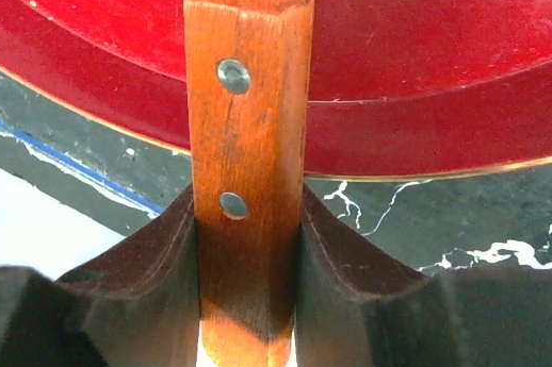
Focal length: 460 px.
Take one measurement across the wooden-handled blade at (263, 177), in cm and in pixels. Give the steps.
True size: about 2.3 cm
Opposite edges: (193, 177), (302, 177)
Apparent size = 302 - 193 = 109 px
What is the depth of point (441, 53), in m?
0.123
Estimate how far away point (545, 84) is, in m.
0.113
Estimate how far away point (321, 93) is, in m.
0.146
